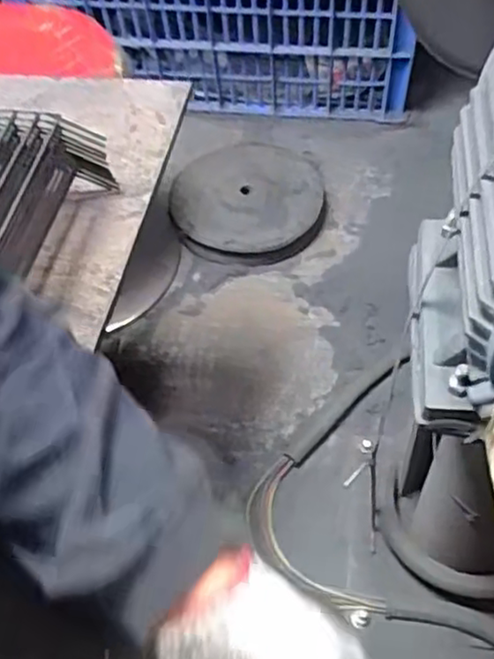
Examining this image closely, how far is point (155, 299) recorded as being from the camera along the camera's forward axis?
1235 mm

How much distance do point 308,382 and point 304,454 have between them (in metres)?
0.141

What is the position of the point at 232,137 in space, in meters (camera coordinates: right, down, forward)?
(-0.031, -0.435, 1.614)

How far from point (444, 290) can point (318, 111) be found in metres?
1.106

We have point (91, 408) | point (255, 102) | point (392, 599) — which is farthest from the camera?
point (255, 102)

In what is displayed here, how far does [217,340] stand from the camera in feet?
3.909

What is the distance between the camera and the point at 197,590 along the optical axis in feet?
1.080

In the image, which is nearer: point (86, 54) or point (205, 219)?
point (86, 54)

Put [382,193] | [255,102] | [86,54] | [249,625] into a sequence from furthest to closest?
[255,102], [382,193], [86,54], [249,625]

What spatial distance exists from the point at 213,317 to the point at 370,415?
329 millimetres

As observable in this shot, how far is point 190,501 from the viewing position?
353 mm

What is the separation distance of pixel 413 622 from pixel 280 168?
2.922 feet

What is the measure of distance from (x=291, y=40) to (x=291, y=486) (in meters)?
0.930

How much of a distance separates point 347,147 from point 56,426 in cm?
130.6

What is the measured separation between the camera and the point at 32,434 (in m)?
0.346

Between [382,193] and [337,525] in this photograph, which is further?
[382,193]

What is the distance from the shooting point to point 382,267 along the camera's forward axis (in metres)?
1.241

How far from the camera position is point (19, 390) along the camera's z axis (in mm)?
354

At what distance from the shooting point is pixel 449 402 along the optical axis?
1.604 ft

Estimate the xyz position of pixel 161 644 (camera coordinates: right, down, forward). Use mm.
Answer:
(-43, 158, 337)

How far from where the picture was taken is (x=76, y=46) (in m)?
1.069

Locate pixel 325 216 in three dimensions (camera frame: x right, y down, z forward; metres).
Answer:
(0.154, -0.217, 1.346)

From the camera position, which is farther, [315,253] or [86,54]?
[315,253]
